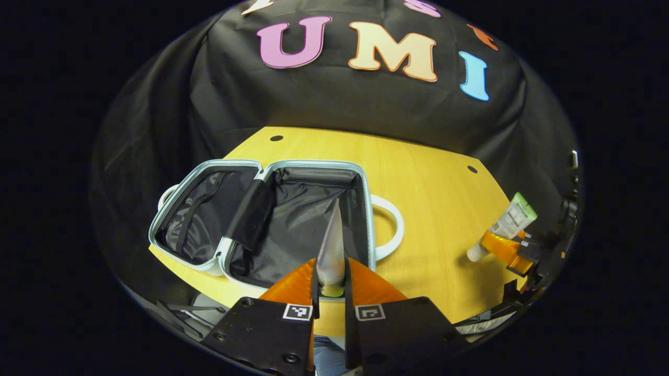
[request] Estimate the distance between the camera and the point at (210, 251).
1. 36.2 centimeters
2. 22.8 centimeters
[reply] 2. 22.8 centimeters
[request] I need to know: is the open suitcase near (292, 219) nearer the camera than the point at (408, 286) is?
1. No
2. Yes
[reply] 1. No
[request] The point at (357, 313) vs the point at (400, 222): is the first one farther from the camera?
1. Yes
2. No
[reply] 2. No
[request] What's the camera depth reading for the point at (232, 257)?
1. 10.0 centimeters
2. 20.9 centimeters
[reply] 2. 20.9 centimeters
